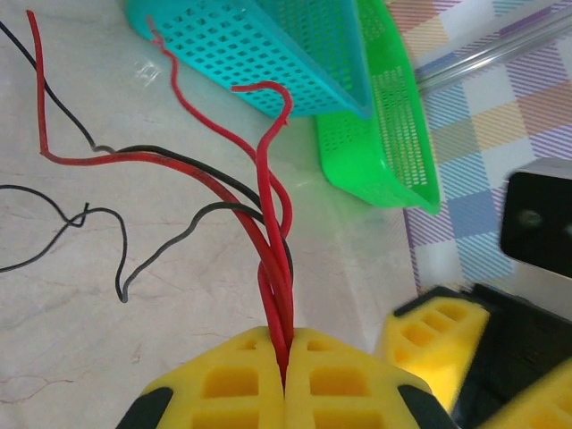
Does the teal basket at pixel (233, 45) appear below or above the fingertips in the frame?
Above

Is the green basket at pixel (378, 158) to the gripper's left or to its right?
Right

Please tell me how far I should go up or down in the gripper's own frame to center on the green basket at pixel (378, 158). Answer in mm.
44 millimetres down

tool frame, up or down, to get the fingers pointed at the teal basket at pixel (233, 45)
Up

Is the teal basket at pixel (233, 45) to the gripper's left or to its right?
Left

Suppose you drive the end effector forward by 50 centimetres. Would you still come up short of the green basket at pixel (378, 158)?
No

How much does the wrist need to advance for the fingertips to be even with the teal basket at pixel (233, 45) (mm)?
234 millimetres

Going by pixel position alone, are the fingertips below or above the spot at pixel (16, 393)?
Above

